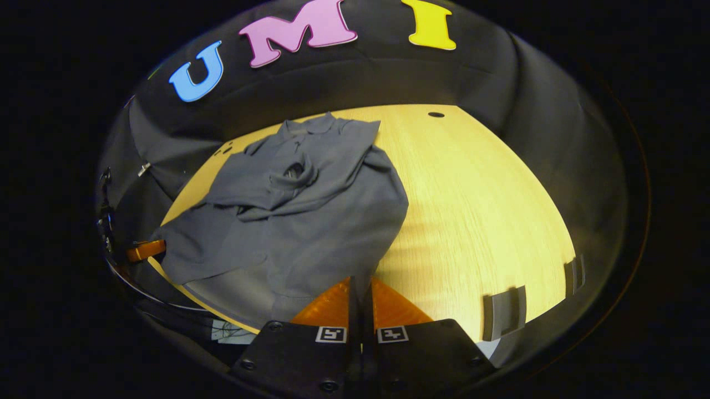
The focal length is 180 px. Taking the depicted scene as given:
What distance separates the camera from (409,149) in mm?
347

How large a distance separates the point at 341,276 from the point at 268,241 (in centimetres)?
13.1

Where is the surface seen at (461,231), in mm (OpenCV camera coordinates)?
(140, 41, 205)

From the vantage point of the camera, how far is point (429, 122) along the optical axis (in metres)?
0.432

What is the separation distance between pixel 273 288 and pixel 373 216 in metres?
0.173

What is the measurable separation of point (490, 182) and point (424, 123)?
0.947ft

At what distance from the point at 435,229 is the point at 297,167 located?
23.8cm

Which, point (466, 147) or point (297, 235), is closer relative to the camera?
point (297, 235)

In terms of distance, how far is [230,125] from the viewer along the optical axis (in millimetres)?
582

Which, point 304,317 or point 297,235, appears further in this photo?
point 297,235

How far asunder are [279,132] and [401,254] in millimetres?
590

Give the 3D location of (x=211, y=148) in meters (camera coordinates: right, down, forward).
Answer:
(-0.748, -0.329, 0.647)

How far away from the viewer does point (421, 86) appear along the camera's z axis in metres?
0.469

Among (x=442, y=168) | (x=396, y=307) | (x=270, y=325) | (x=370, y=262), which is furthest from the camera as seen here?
(x=442, y=168)

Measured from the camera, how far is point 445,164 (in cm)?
29.8

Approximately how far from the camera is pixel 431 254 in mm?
194

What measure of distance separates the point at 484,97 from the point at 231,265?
0.917 metres

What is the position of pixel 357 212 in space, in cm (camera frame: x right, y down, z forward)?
(0.3, 1.3, 25.3)

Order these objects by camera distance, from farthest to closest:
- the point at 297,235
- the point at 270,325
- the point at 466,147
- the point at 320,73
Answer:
1. the point at 320,73
2. the point at 466,147
3. the point at 297,235
4. the point at 270,325

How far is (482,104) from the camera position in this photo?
0.447 m

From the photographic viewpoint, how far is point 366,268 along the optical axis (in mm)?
193

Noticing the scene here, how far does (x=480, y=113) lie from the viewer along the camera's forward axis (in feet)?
1.590
